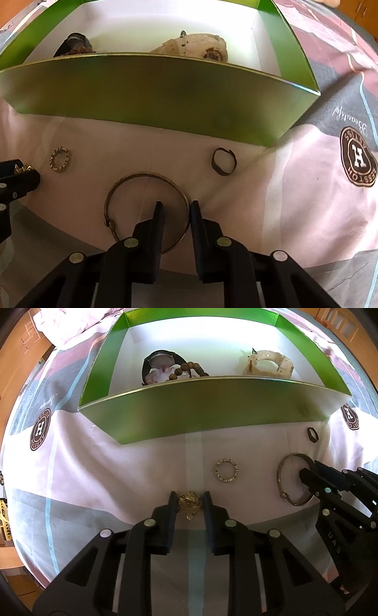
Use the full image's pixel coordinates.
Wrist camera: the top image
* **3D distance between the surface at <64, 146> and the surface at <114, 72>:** 3.5 inches
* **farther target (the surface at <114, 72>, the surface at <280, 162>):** The surface at <280, 162>
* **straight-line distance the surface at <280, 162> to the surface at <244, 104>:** 2.7 inches
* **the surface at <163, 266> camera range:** 4.3 inches
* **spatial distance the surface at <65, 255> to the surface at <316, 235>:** 8.1 inches
